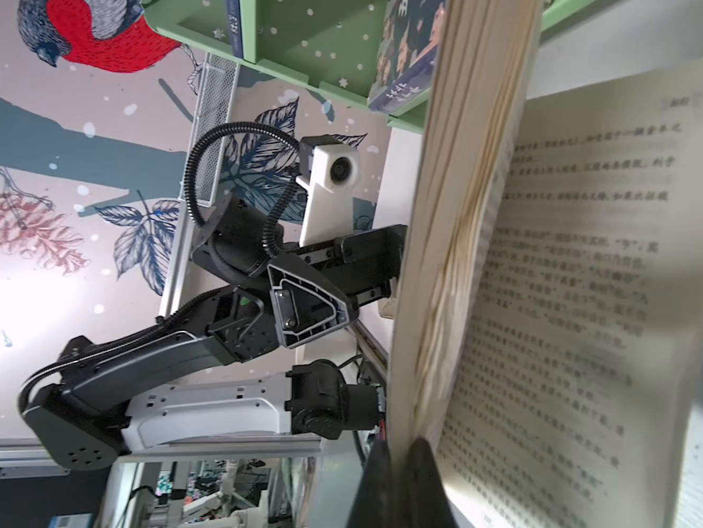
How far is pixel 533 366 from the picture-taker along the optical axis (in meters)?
0.130

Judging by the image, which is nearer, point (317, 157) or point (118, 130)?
point (317, 157)

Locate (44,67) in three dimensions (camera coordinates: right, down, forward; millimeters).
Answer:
(-522, -320, 687)

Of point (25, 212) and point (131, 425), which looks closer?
point (131, 425)

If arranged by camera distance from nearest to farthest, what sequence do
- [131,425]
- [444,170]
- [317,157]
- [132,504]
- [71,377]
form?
[444,170] → [317,157] → [71,377] → [131,425] → [132,504]

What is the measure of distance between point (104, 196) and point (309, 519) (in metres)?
0.770

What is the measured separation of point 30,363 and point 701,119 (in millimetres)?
972

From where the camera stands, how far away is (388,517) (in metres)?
0.072

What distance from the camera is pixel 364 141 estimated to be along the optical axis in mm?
826

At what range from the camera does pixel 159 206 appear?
75.8 cm

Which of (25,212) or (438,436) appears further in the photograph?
(25,212)

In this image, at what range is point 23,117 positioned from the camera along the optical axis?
693 mm

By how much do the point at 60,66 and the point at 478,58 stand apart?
0.855m

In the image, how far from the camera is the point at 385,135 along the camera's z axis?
0.833m

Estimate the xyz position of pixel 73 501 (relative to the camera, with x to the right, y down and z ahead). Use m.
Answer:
(-0.577, 0.467, 0.861)

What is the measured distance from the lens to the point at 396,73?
0.296 m

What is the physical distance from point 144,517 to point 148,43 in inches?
37.68

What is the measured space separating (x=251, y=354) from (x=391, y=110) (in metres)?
0.287

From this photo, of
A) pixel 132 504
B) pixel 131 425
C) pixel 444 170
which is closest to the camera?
pixel 444 170

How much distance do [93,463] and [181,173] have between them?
19.10 inches

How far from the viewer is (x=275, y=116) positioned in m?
0.779

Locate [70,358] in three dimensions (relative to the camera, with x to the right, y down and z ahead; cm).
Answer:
(-29.6, 9.3, 43.3)

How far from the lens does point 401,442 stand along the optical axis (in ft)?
0.293
